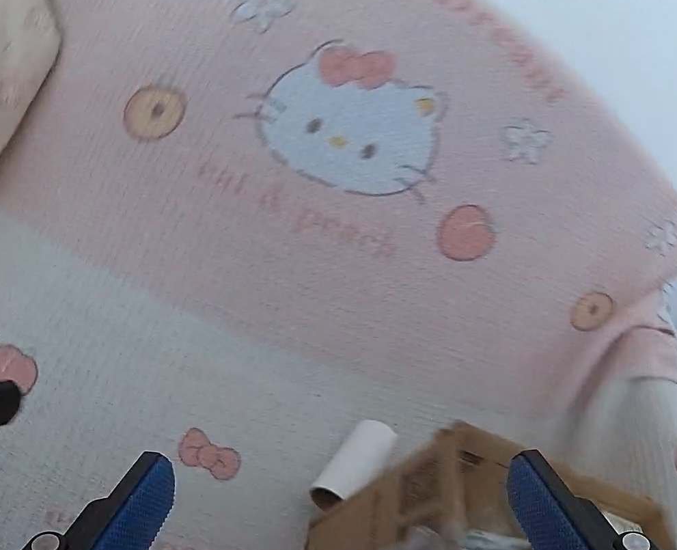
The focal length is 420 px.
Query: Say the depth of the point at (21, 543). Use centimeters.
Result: 17.7 centimeters from the camera.
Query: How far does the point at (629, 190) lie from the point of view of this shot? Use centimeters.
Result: Looks like 39.7 centimeters.
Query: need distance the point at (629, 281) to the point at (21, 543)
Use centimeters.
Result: Close to 63.1 centimeters.
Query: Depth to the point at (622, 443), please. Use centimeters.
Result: It's 31.0 centimeters away.
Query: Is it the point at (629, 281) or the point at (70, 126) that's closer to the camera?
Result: The point at (70, 126) is in front.
